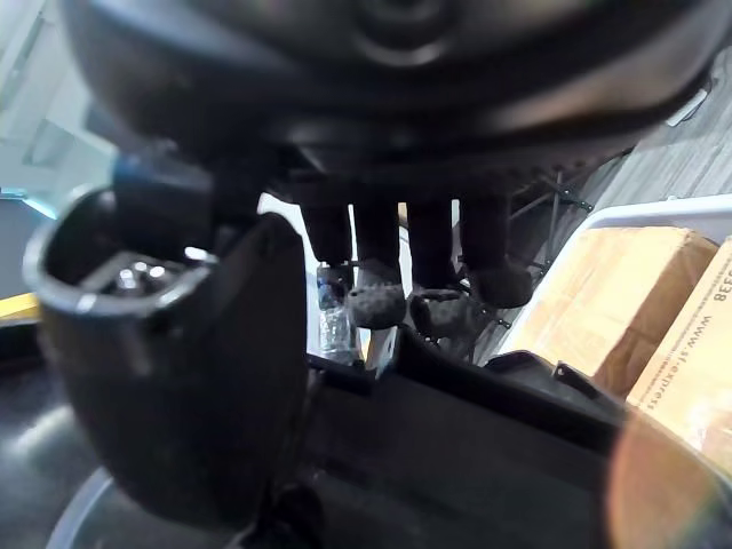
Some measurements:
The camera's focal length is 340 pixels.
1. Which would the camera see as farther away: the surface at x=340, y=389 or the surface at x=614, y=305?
The surface at x=614, y=305 is farther.
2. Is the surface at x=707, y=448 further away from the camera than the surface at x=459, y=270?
Yes.
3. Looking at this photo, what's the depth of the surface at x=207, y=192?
Somewhere near 4.8 centimetres.
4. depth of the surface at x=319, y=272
Depth: 11.3 centimetres.
